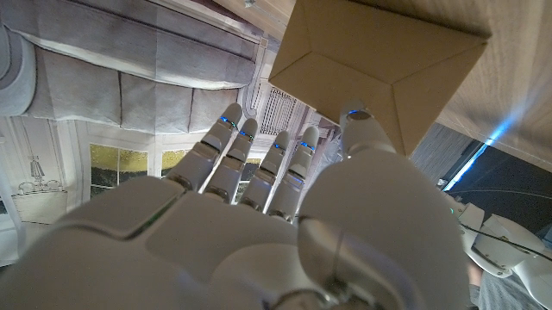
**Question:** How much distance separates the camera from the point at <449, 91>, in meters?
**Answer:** ~0.132 meters.

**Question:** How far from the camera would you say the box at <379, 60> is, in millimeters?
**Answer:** ~150 millimeters.

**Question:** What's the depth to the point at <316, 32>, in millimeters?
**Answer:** ~172 millimeters.

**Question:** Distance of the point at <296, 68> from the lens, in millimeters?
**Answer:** ~186 millimeters.

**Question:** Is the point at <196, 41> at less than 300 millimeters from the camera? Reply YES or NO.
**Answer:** NO.

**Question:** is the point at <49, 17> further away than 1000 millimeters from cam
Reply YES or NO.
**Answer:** NO.

